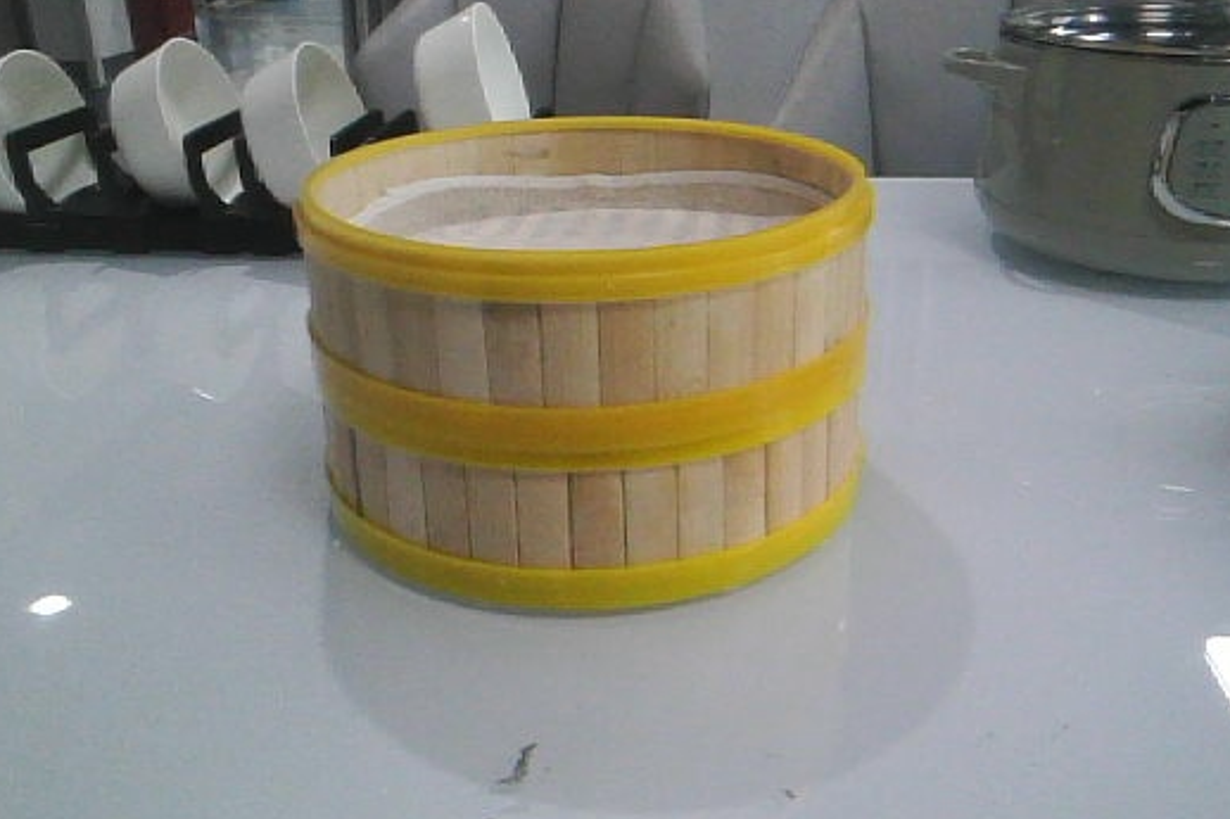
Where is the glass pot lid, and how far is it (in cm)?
(1212, 1), 69.7 cm
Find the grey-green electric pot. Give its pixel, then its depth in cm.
(1105, 167), 66.5 cm
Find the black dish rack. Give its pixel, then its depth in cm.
(193, 214), 78.7 cm
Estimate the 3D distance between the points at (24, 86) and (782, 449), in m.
0.69
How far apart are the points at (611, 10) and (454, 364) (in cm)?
126.5
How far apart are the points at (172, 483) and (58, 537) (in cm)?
5.4
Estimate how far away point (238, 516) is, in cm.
46.9
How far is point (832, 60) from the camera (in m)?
1.07
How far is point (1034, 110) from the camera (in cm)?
69.5
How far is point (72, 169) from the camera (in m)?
0.85
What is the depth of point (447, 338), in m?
0.37
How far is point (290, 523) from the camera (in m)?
0.46
